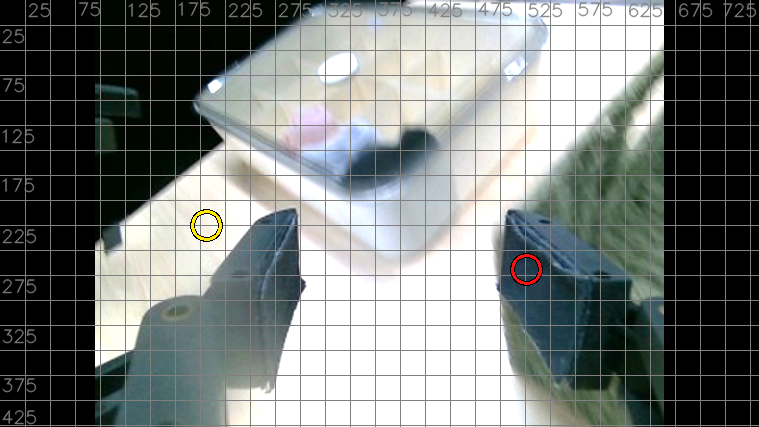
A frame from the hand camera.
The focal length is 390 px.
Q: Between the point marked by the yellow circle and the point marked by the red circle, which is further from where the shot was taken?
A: The point marked by the yellow circle.
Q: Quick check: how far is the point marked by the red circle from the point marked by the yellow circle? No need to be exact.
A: About 14 inches.
